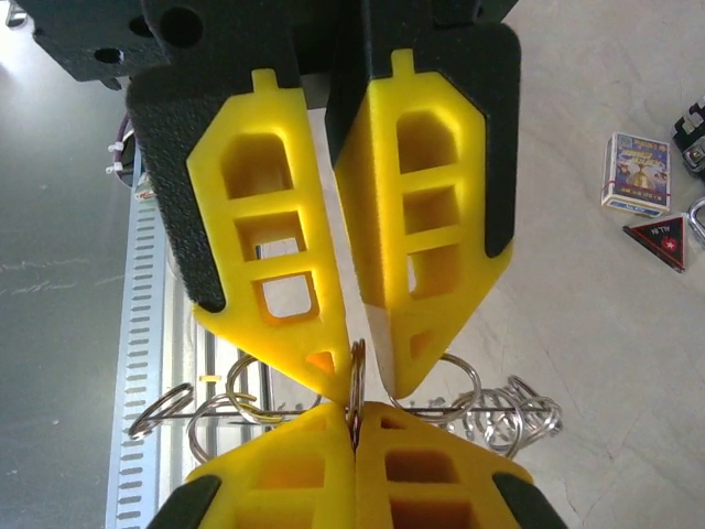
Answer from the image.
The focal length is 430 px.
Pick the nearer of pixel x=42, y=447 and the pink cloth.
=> I can't spot any pink cloth.
how much further back is pixel x=641, y=473 compared to pixel x=317, y=74
=> Pixel x=641, y=473 is 25.1 cm farther back.
The small card box — depth?
=> About 45.2 cm.
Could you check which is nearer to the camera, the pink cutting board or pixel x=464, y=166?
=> I'd need a view that shows the pink cutting board, and this one doesn't.
